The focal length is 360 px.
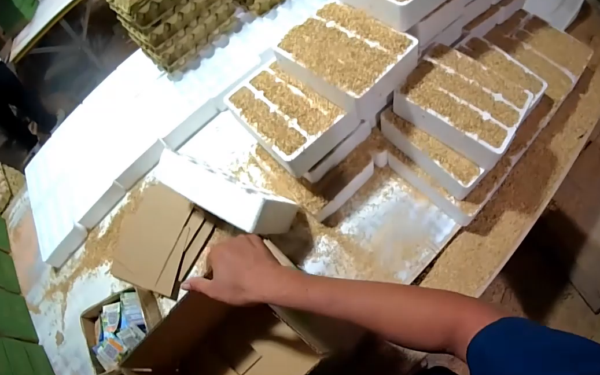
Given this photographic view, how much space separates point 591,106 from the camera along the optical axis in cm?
74.9

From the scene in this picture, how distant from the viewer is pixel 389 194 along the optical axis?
792mm

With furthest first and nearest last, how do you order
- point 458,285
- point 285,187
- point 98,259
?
point 98,259, point 285,187, point 458,285

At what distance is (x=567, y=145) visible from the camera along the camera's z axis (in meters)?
0.748

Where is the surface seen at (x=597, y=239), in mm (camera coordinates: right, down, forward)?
(1191, 226, 1056)

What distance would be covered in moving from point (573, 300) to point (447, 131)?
1120mm

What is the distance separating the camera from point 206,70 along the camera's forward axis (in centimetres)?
100.9

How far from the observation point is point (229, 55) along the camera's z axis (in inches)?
40.28

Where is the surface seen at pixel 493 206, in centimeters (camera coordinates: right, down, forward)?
(44.3, 4.7, 73.2)

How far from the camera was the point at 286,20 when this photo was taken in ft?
3.399

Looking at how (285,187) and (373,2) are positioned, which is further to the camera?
(285,187)

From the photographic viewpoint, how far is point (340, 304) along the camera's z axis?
1.272ft

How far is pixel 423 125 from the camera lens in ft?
2.157

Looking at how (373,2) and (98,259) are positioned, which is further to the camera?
(98,259)

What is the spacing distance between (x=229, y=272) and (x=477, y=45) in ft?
2.446

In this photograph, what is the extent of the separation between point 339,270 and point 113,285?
60.4 centimetres

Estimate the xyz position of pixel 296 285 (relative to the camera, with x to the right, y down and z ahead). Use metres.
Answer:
(-0.006, 0.115, 0.409)

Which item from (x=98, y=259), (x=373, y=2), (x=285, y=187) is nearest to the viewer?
(x=373, y=2)

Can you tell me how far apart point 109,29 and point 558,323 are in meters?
3.507

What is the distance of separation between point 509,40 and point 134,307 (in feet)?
3.943

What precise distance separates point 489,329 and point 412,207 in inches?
19.49

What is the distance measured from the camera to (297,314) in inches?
21.70

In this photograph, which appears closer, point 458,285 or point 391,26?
point 391,26
